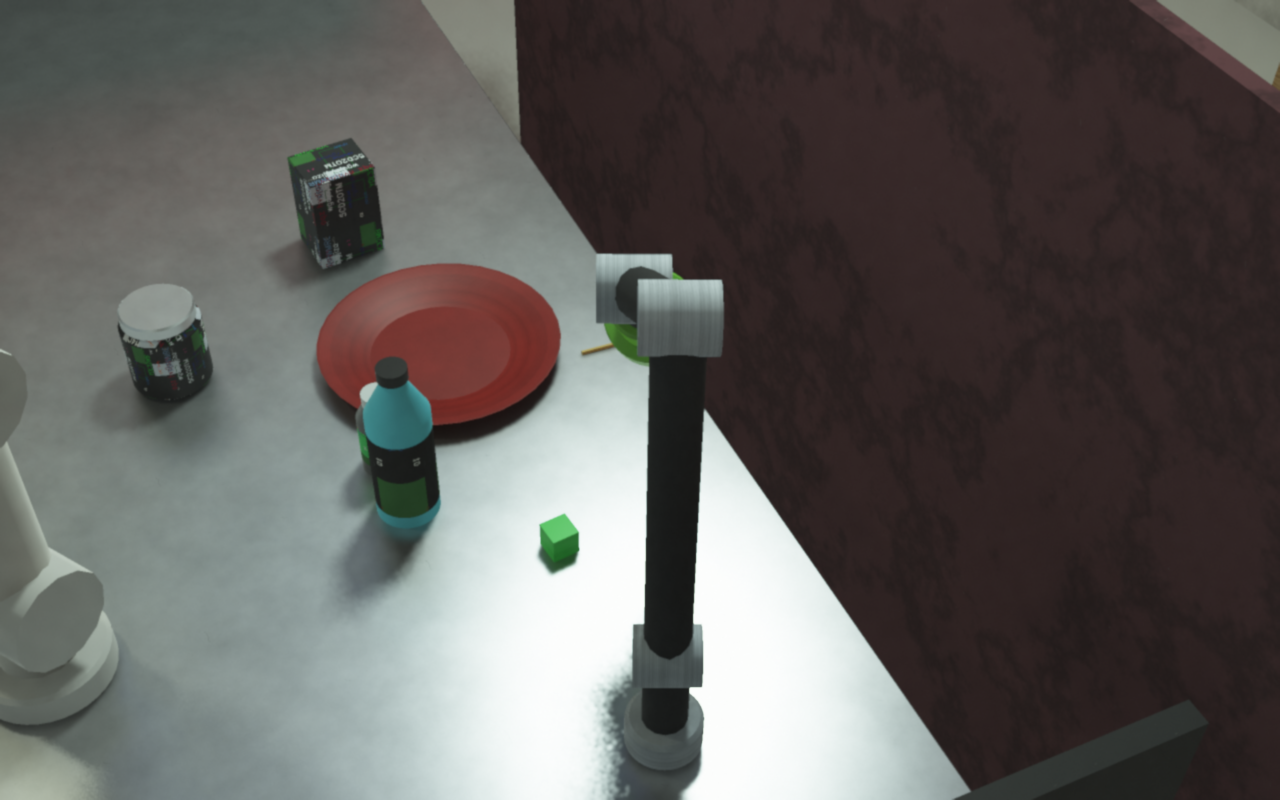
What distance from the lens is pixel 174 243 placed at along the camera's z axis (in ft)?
6.033

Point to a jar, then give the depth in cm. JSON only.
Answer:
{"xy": [164, 341], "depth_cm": 158.9}

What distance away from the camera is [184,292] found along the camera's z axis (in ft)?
5.316

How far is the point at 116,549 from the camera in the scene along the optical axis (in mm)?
1494

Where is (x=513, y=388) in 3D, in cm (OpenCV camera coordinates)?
(-13.5, -1.2, 164.5)

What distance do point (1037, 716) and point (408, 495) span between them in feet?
2.386

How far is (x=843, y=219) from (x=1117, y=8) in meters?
0.564

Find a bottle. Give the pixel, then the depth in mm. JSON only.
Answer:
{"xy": [401, 448], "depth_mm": 1443}

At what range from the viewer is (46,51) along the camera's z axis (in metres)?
2.144

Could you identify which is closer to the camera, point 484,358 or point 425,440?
point 425,440

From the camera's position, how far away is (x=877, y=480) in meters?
1.880

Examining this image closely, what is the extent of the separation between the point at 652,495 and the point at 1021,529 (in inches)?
23.66

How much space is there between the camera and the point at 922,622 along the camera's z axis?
1.876 meters

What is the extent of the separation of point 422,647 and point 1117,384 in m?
0.670

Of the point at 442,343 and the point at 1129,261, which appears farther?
the point at 442,343

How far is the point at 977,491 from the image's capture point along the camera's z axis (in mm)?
1663

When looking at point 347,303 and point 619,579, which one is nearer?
point 619,579

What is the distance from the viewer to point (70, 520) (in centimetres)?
152.0

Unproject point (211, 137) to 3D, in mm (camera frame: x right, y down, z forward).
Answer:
(-554, -339, 1999)
